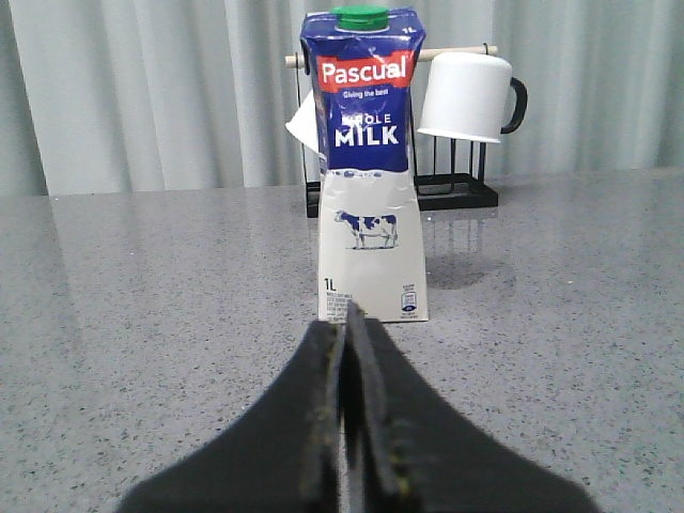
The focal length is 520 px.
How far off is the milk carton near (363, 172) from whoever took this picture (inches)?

12.1 inches

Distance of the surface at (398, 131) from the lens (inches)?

11.8 inches

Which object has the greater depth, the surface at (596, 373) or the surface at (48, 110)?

the surface at (48, 110)

